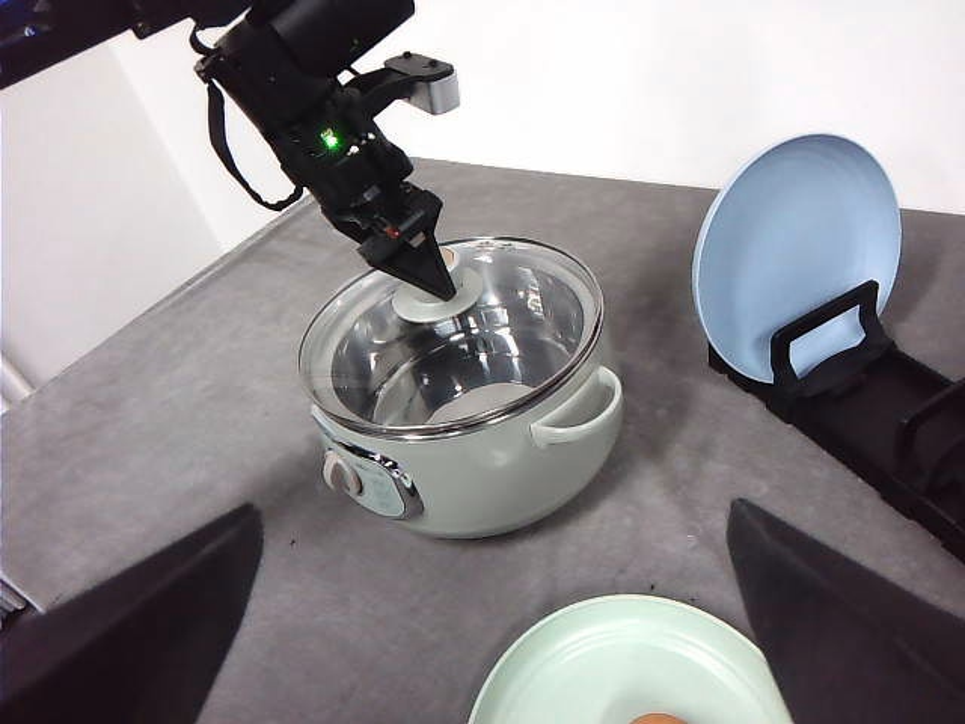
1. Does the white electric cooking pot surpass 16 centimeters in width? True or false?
True.
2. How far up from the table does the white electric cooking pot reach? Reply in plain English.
Its top is 16.6 centimeters up.
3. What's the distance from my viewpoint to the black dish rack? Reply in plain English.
Depth: 53.0 centimeters.
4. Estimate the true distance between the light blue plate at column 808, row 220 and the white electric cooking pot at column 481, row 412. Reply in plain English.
About 32.9 centimeters.
